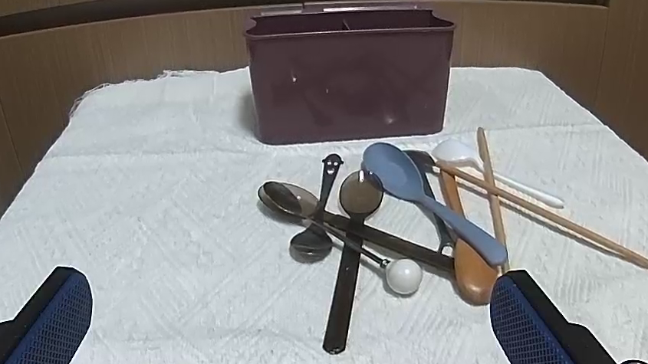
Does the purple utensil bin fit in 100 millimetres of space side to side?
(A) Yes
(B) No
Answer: B
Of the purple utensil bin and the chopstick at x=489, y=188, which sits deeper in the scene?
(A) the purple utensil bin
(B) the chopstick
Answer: A
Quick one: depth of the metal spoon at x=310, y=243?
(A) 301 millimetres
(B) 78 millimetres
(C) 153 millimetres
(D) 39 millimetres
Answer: A
